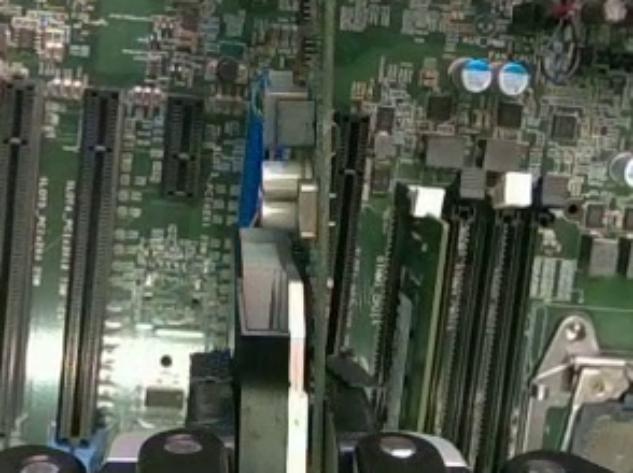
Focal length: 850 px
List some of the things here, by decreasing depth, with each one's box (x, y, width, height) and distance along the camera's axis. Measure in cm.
black expansion slot: [329, 114, 41, 241]; 21.4 cm
black expansion slot: [161, 95, 44, 105]; 21.3 cm
black expansion slot: [56, 88, 67, 353]; 21.2 cm
blue silver capacitor: [495, 62, 37, 35]; 21.1 cm

